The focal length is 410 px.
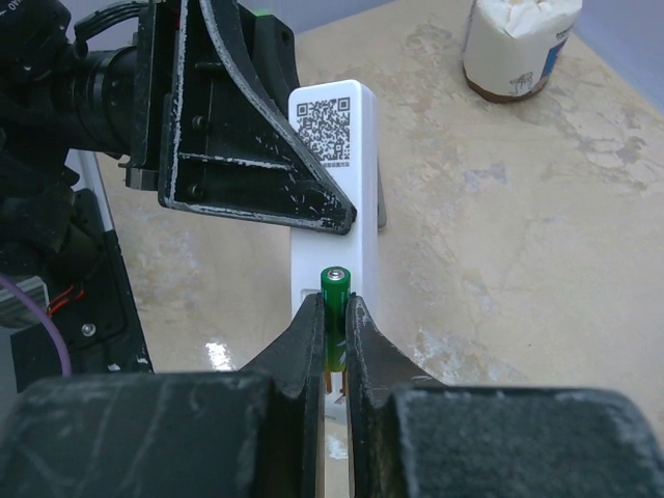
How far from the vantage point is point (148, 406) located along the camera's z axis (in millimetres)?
32

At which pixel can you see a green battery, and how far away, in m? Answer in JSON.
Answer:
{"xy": [334, 296], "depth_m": 0.138}

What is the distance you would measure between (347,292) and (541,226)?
1.334 feet

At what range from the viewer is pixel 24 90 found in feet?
0.71

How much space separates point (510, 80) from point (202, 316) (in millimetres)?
466

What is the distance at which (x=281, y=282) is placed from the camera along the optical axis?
0.45 meters

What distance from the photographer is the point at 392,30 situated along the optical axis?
0.62m

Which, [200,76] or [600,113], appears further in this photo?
[600,113]

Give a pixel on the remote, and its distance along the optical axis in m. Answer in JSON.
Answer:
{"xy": [334, 176], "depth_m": 0.171}

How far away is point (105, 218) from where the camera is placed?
493 millimetres

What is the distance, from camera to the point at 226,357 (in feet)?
1.38

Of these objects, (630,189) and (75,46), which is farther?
(630,189)

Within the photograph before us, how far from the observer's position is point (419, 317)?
43.1cm

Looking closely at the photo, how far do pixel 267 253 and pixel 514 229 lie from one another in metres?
0.29

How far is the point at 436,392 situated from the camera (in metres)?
0.03

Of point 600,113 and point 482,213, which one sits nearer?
point 482,213

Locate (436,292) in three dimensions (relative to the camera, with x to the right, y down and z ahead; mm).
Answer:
(104, 40, 442)

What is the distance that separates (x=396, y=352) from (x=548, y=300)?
1.321 feet

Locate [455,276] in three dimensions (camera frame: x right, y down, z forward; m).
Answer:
(0.127, 0.023, 0.449)
